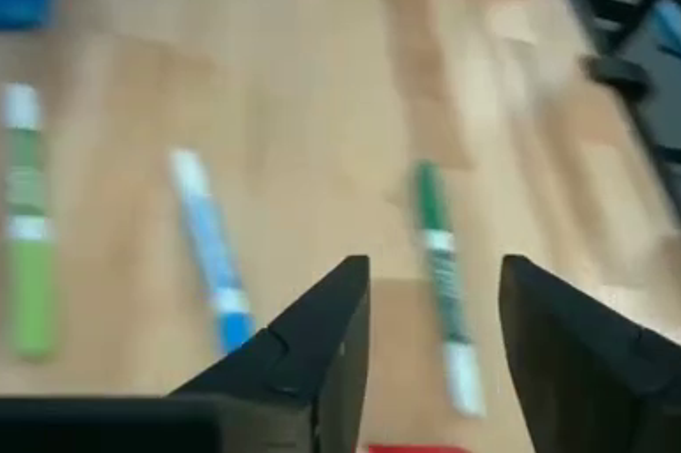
Image vertical correction to aim the fingers at the green marker near (463, 374) ... down
fingers to the blue marker near (200, 208) forward along the gripper's pointing direction ... 15.1cm
side shift to align with the green marker near (463, 374) ... right by 2.4cm
forward reach from fingertips to the green marker near (463, 374) ... 11.5cm
the blue marker near (200, 208) left-right relation to gripper ... left
